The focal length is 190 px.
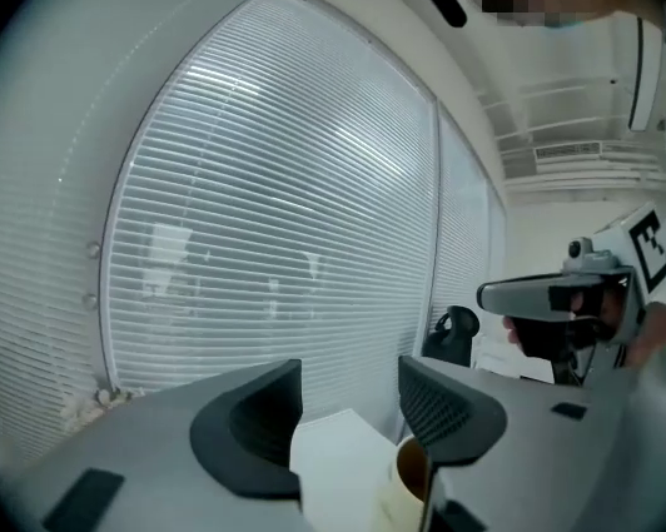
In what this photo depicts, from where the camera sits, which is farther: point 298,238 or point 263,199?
point 298,238

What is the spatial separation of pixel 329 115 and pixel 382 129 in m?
0.241

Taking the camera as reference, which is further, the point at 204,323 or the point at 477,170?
the point at 477,170

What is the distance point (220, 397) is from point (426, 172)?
101.1 centimetres

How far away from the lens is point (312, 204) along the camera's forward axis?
489mm

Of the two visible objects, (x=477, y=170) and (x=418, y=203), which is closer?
(x=418, y=203)

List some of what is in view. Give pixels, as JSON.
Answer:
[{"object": "container", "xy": [402, 488]}]

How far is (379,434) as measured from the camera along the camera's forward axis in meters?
0.425

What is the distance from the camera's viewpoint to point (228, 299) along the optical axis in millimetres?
388

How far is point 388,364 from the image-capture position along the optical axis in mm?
698

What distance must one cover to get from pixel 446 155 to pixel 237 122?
1.099 m

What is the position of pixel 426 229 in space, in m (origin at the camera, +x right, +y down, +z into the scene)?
(0.424, -0.171, 0.794)

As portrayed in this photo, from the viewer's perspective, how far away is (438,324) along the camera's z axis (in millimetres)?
842

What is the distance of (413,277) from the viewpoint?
75.1cm

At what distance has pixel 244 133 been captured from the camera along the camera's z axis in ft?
1.250

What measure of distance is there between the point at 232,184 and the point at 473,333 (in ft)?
3.842

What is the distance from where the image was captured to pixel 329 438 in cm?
40.6

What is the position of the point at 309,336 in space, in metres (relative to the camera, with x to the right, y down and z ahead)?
(-0.066, 0.192, 0.498)
